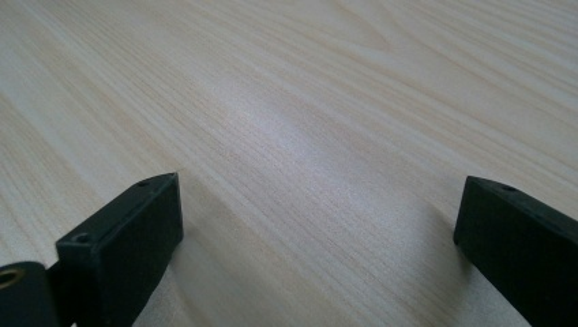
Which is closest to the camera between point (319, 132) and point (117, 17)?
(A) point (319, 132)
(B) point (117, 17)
(A) point (319, 132)
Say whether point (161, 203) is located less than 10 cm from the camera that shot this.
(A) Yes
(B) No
(A) Yes
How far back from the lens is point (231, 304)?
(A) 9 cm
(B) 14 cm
(A) 9 cm
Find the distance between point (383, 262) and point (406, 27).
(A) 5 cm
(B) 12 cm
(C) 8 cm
(B) 12 cm
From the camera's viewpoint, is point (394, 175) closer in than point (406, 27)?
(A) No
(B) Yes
(B) Yes
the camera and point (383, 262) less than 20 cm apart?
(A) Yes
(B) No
(A) Yes
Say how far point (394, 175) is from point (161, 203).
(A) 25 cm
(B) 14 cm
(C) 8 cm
(C) 8 cm
